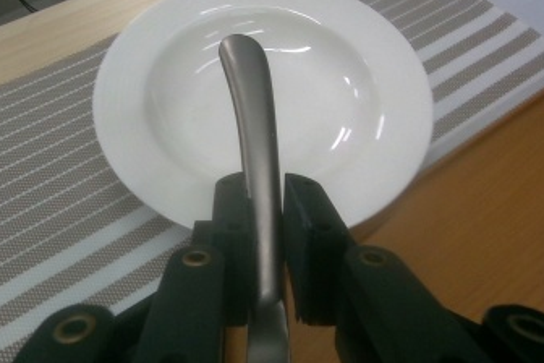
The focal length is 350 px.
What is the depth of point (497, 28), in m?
0.288
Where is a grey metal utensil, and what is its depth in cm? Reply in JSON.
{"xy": [256, 156], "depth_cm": 10.0}
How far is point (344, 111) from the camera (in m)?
0.240
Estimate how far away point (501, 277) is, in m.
0.197
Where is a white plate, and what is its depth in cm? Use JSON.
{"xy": [348, 78], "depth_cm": 24.5}
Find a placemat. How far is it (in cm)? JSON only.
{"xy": [59, 242], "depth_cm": 21.0}
